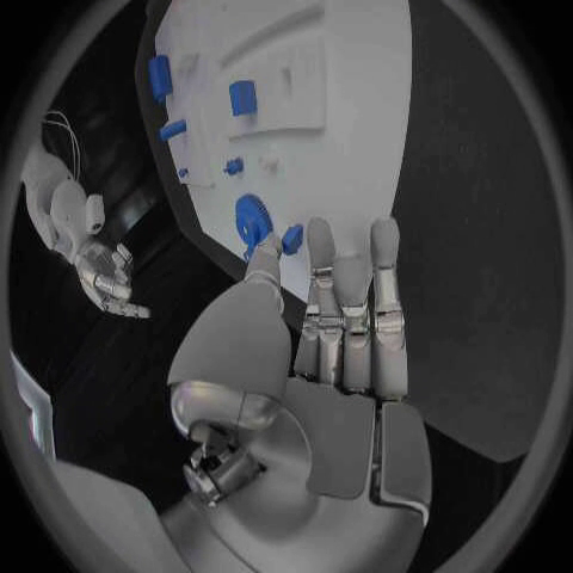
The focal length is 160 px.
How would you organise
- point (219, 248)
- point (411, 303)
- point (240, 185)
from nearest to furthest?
1. point (411, 303)
2. point (240, 185)
3. point (219, 248)

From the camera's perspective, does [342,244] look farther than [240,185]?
No

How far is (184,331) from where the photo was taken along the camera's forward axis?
2.074ft

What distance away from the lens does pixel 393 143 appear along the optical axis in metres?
0.072

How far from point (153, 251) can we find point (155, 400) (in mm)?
1018

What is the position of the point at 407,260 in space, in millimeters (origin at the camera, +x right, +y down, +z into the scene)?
(93, -15, 110)

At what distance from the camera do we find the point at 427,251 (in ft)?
0.312

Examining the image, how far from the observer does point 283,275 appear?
22.3cm

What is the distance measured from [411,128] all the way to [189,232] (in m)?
0.622

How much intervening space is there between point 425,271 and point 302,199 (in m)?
0.116

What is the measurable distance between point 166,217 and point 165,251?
0.233 metres

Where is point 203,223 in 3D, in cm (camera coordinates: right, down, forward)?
(-20.3, -11.5, 34.3)

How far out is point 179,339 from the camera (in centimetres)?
60.8

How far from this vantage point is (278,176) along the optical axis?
142 mm

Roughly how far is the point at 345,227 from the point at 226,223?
0.211 m

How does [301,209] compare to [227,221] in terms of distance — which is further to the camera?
[227,221]

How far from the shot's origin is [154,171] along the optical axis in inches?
30.91

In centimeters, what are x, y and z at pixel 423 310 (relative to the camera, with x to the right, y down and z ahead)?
(12.1, 1.9, 11.9)

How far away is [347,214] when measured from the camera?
0.122 metres

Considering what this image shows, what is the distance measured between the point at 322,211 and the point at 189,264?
1.050 m

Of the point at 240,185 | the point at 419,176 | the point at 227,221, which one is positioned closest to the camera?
the point at 419,176

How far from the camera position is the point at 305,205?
14.4 centimetres

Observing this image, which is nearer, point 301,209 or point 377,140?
point 377,140
